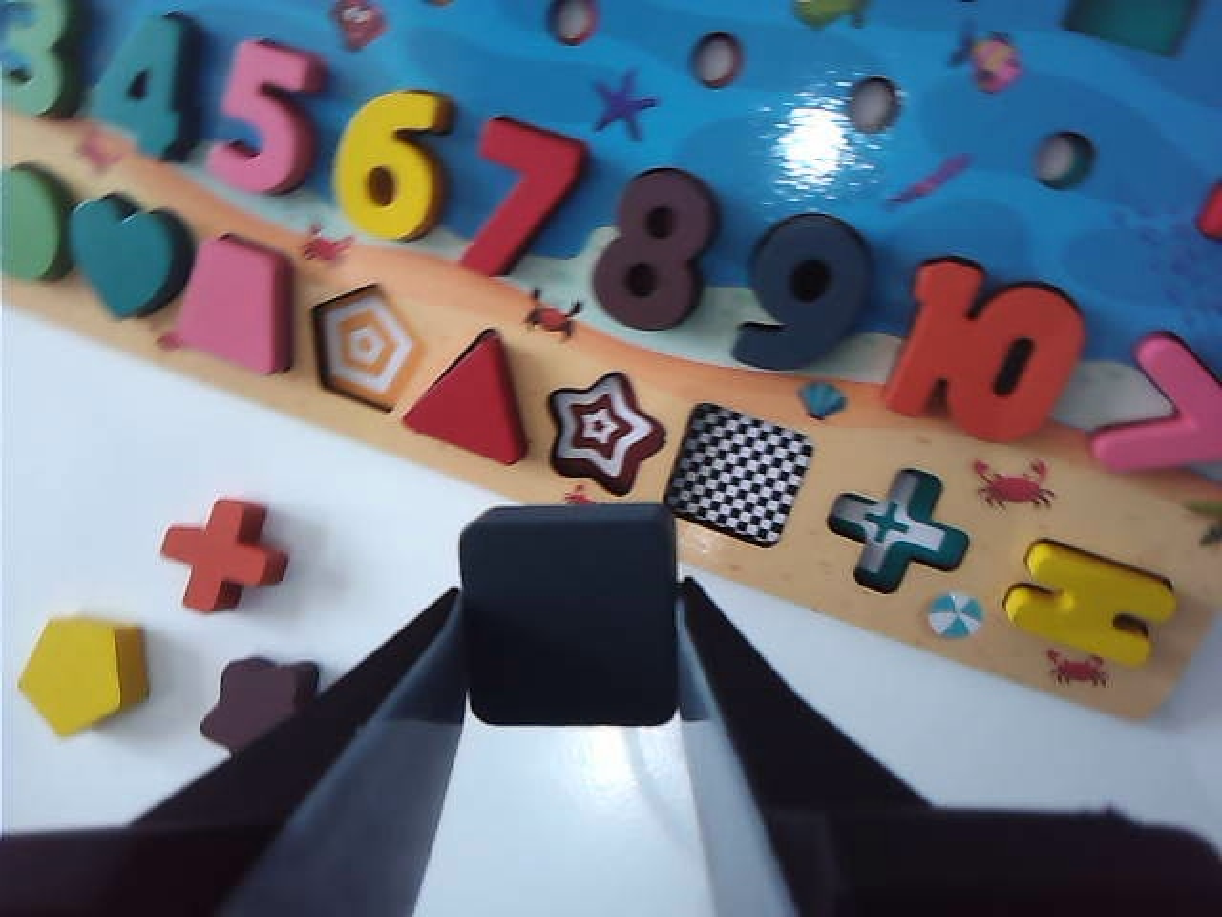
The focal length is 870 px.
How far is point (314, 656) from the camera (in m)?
0.262
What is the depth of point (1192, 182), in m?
0.200
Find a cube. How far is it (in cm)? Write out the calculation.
Location: (569, 616)
Edge pixels: (569, 505), (569, 725)
Apparent size = 725 − 505 = 220 px
True size ≈ 3.2 cm
Depth = focal length × true size / apparent size = 870 × 3.2 / 220 = 12.7 cm
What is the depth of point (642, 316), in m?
0.223
